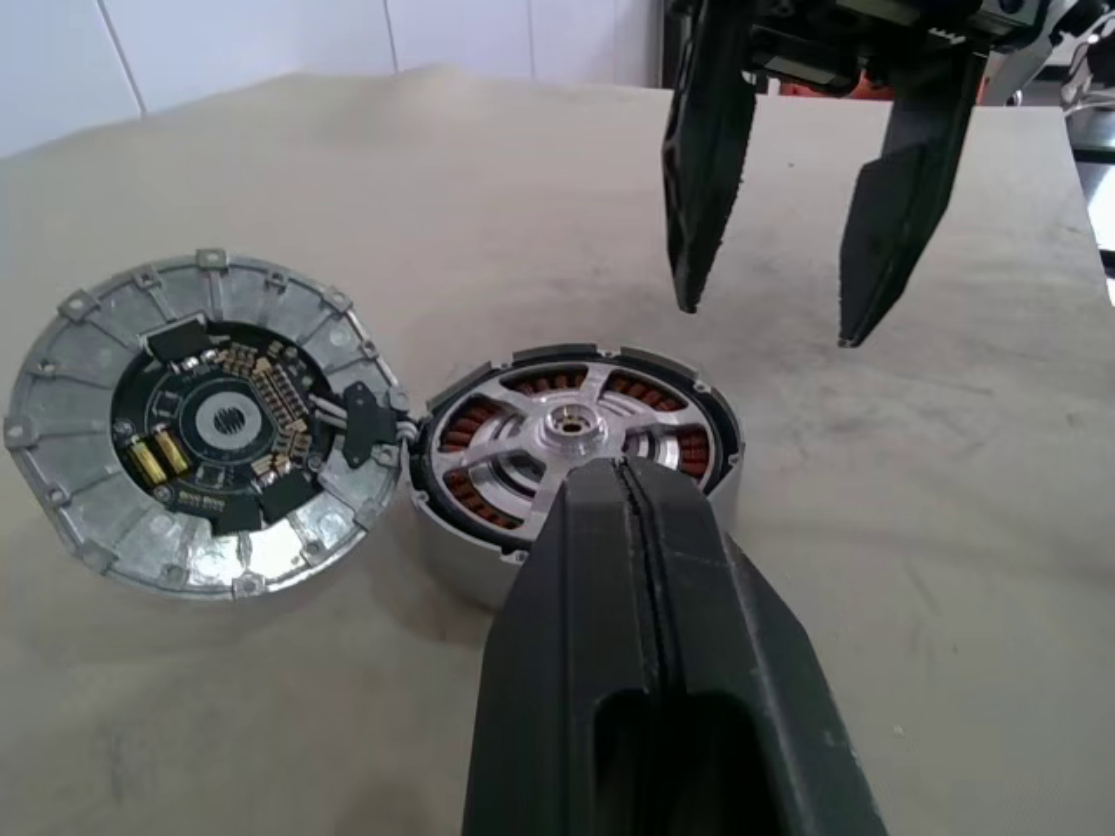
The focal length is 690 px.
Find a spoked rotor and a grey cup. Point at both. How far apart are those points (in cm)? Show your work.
Spoked rotor: pixel (523, 439), depth ~ 17.6 cm
Grey cup: pixel (730, 495), depth ~ 17.1 cm
Difference across the image ~ 5.3 cm
Depth difference = 17.6 - 17.1 = 0.5 cm
Distance = sqrt(difference across the image**2 + depth difference**2) = sqrt(5.3**2 + 0.5**2) = 5.3 cm
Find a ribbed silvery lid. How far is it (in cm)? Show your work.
Pixel: (105, 525)
Edges: (49, 518), (366, 333)
Size in the image = sqrt((366 - 49)**2 + (518 - 333)**2) = 367 px
True size ~ 7.8 cm
Depth = focal length * true size / size in the image = 690 * 7.8 / 367 = 14.7 cm
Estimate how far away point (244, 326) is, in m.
0.16
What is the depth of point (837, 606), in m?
0.16
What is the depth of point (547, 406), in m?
0.19
